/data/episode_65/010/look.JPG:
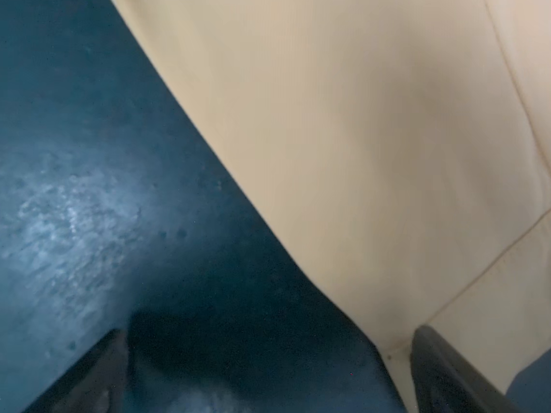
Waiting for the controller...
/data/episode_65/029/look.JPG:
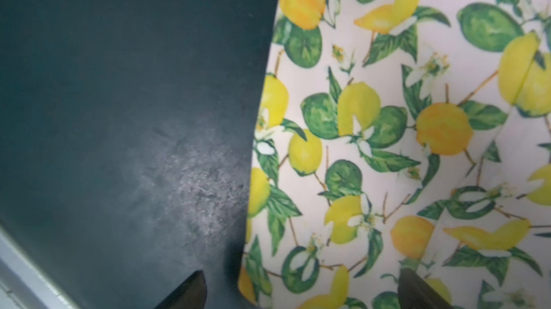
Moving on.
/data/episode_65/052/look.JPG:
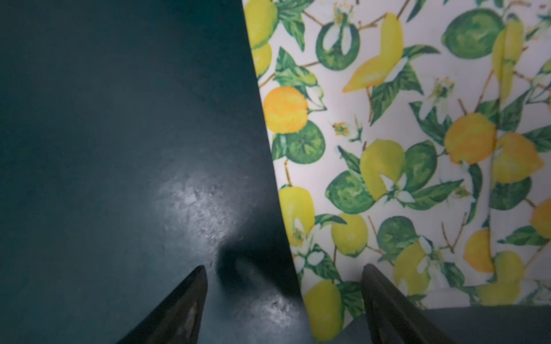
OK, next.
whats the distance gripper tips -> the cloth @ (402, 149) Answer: The cloth @ (402, 149) is 3.3 inches away.
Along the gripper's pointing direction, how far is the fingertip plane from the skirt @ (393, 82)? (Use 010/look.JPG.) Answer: Around 2.0 inches forward.
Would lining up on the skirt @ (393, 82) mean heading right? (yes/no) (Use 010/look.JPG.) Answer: yes
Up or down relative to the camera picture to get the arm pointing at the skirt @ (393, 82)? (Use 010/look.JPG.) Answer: Needs to go up.
